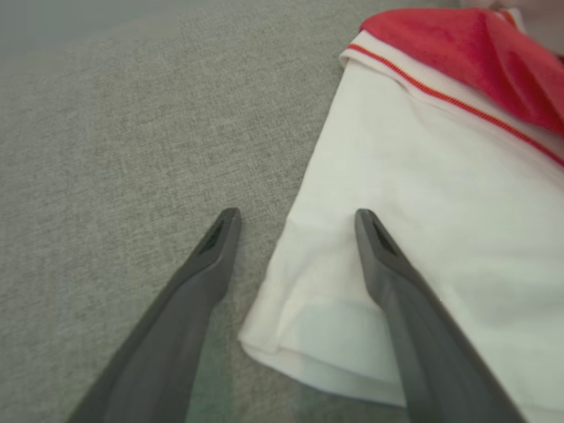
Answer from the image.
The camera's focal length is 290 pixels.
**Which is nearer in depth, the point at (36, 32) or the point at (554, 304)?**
the point at (554, 304)

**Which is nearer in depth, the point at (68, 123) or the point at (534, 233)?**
the point at (534, 233)

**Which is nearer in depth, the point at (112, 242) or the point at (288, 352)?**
the point at (288, 352)

